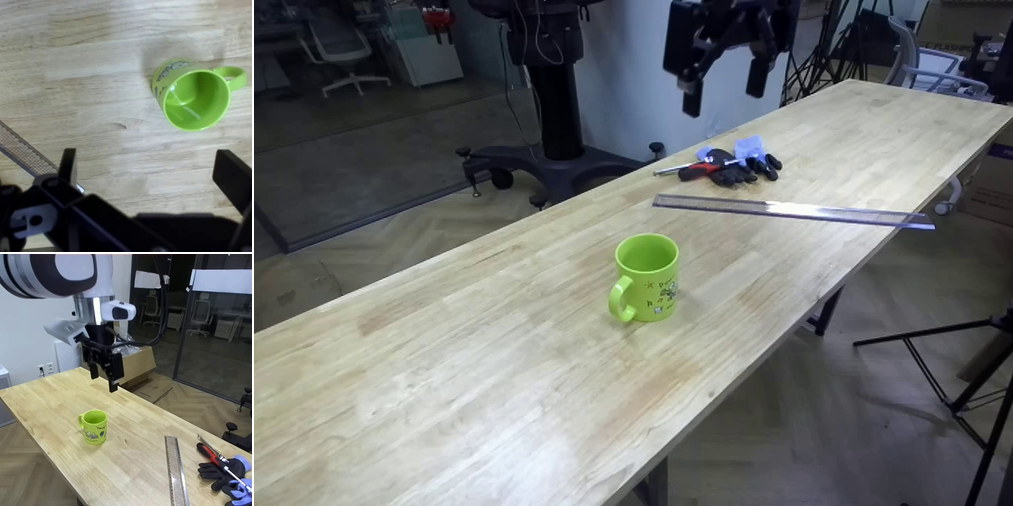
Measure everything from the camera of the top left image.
Operator: Could you check which is nearer to the camera, the point at (137,145) or the point at (161,19)?
Robot: the point at (161,19)
Operator: Quick one: the point at (75,15) nearer the lens than the point at (94,109)? True or false?
Robot: true
Operator: Is the point at (239,240) further back in the scene than the mug @ (197,101)? True or false?
Robot: false
